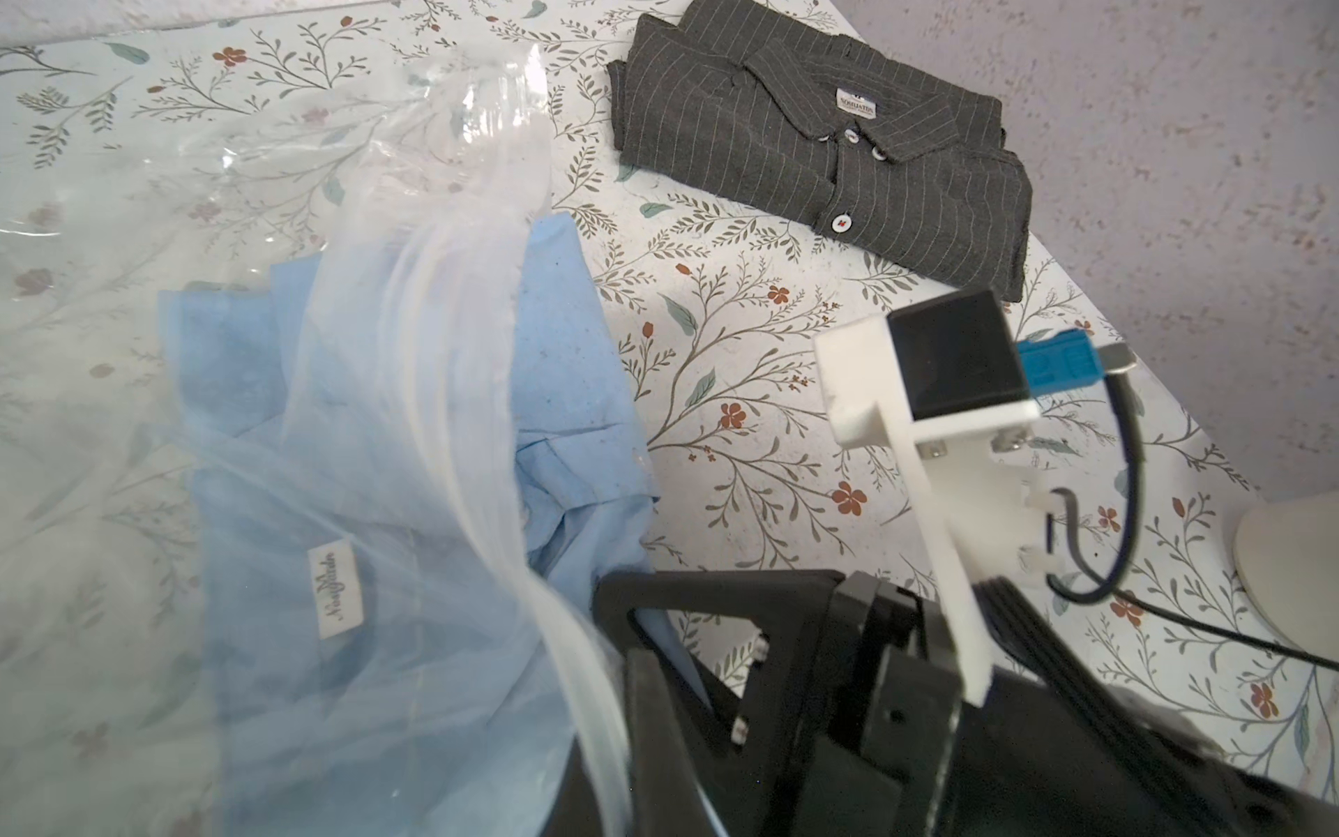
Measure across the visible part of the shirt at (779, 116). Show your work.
Real span ≈ 30.9 cm
Edge pixels: (626, 58), (1029, 210)
Span in pixels = sqrt((1029 - 626)^2 + (210 - 58)^2) = 431 px
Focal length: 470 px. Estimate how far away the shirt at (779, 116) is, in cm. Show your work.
Depth = focal length * real span / span in pixels = 470 * 30.9 / 431 = 33.7 cm
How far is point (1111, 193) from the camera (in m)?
0.369
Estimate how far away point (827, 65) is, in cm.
38.3
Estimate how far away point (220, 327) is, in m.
0.232
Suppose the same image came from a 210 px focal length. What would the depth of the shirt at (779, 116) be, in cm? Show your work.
Depth = focal length * real span / span in pixels = 210 * 30.9 / 431 = 15.1 cm
